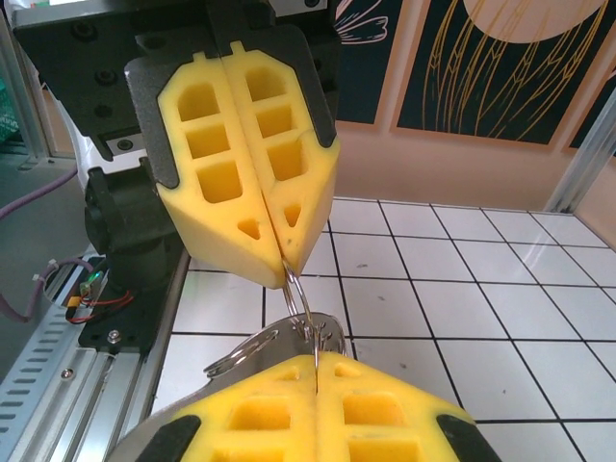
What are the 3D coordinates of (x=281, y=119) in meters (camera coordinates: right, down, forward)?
(-0.008, -0.033, 0.110)

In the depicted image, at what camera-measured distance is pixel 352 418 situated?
0.072m

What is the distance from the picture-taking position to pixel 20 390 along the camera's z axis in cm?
33.7

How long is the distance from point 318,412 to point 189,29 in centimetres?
11.3

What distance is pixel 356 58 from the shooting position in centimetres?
61.6

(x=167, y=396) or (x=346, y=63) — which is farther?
(x=346, y=63)

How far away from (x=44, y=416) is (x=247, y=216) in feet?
1.130

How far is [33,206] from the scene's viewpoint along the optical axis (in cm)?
54.4

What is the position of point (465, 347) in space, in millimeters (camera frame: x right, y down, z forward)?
(184, 132, 440)

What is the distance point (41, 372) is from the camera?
351mm

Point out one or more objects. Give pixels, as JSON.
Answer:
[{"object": "keyring", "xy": [299, 297]}]

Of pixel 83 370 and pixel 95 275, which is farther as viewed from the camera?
pixel 95 275

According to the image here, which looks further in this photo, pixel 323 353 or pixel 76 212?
pixel 76 212

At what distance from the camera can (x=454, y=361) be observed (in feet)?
1.389

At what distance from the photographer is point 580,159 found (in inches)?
29.18

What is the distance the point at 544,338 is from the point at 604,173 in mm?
450

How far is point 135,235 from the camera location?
364 millimetres

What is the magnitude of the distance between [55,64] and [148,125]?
0.130 ft
